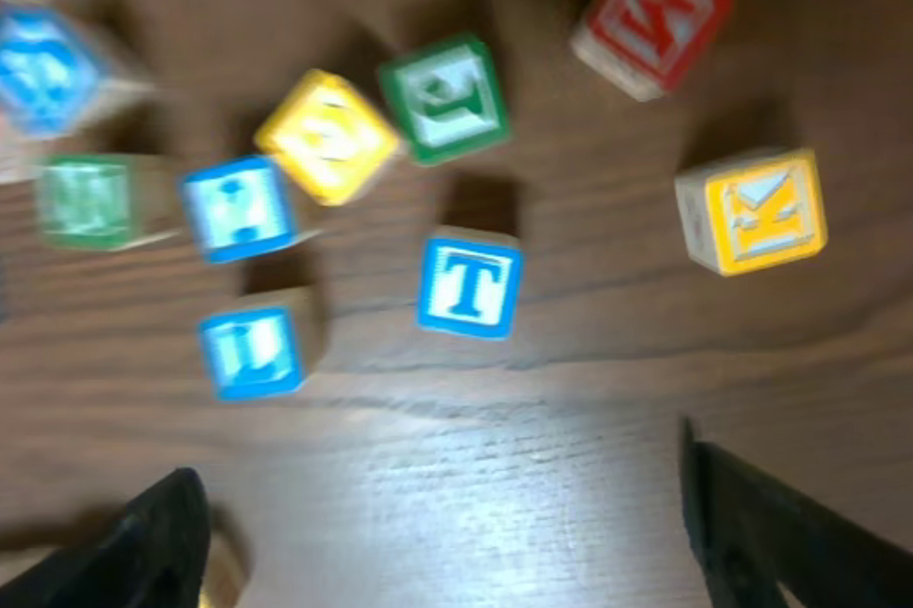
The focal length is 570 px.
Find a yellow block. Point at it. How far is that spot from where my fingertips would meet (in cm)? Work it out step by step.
Where the fingertips would meet: at (428, 508), depth: about 9.5 cm
Yellow block: at (764, 195), depth: about 16.8 cm
Forward = object depth - fingertip depth = 16.8 - 9.5 = 7.3 cm
Right of the fingertips: about 10.0 cm
Down from the fingertips: about -6.6 cm
Total distance = sqrt(forward^2 + right^2 + down^2) = sqrt(7.3^2 + 10.0^2 + (-6.6)^2) = 14.0 cm
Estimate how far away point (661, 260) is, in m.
0.206
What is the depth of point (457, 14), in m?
0.193
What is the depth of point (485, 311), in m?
0.185
